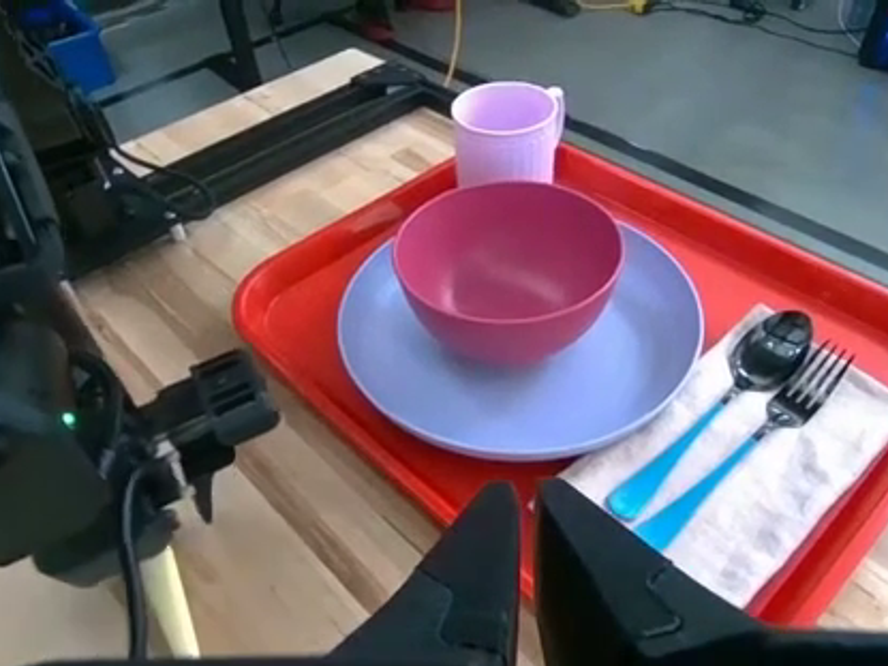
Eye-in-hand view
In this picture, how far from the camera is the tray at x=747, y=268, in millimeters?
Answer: 551 mm
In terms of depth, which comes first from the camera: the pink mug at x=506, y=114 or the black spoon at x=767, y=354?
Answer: The black spoon
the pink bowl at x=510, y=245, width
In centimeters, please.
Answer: 14.3 cm
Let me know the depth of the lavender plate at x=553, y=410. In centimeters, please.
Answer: 45.9 cm
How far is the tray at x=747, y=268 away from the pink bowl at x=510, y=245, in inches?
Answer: 7.8 in
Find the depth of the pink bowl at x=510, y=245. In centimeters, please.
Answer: 50.4 cm
